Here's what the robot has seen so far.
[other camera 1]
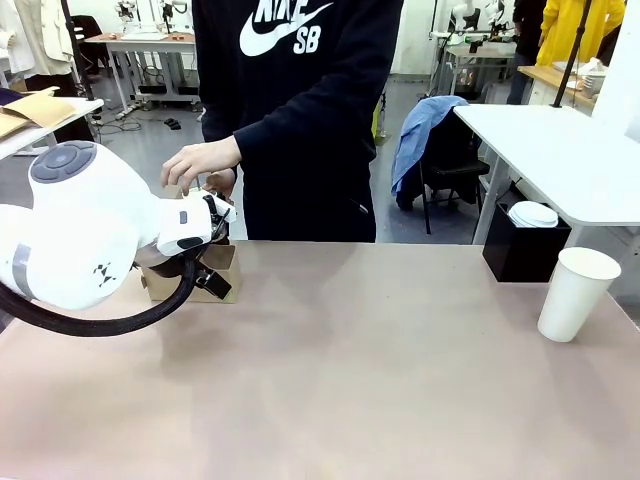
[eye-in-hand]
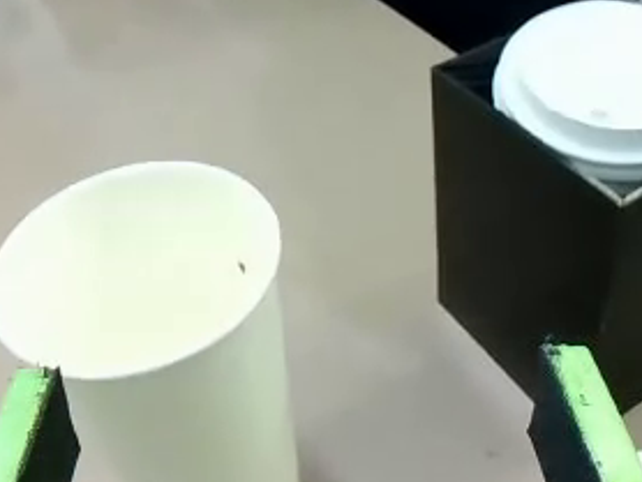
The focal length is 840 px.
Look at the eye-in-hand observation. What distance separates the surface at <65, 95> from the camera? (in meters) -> Depth: 0.622 m.
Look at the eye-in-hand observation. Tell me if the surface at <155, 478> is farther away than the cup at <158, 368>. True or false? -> true
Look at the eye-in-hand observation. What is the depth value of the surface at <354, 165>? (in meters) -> Close to 0.518 m.
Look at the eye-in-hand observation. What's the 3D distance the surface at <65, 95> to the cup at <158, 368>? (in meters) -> approx 0.462 m
